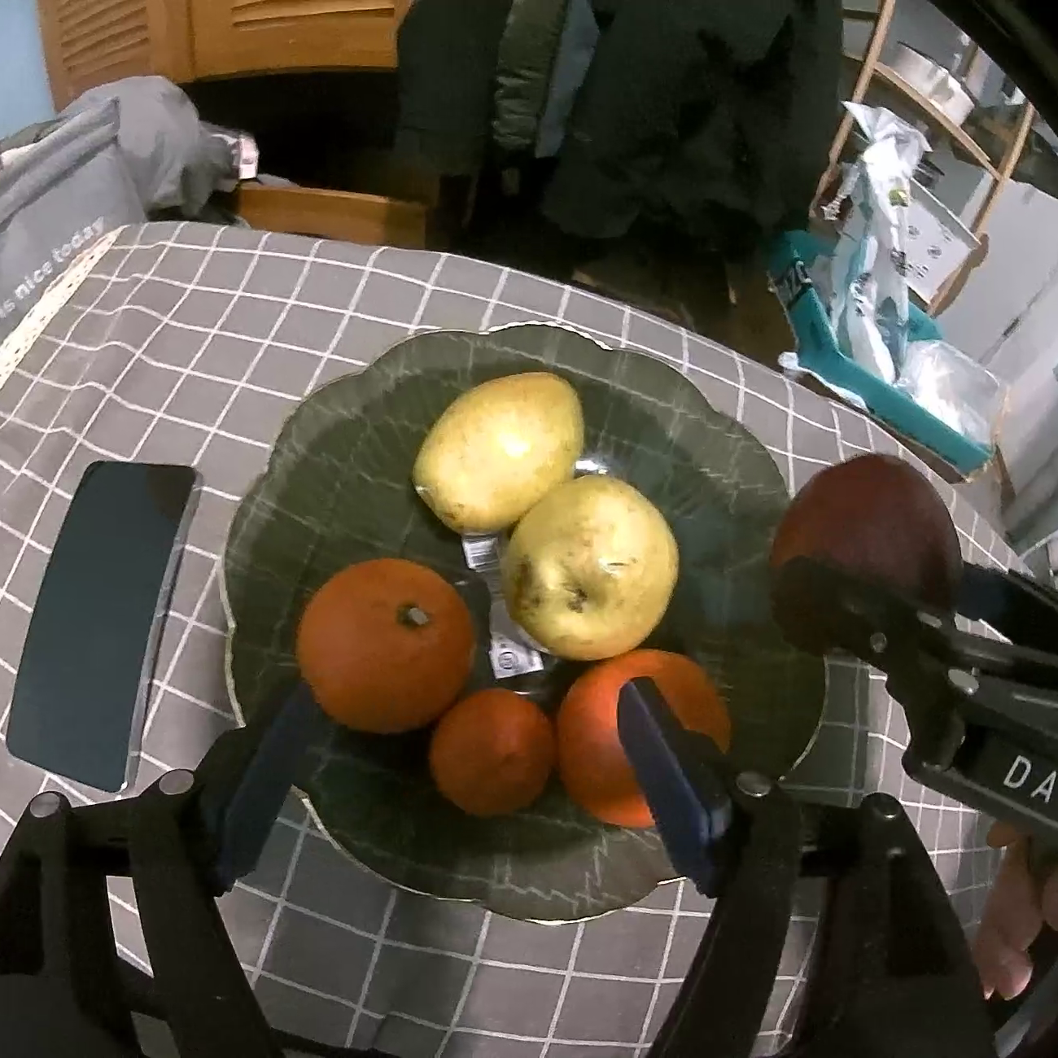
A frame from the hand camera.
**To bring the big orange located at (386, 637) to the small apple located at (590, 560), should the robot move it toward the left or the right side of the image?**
right

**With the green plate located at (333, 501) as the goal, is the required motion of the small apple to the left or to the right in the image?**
left

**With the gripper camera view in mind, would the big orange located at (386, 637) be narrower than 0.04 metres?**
no

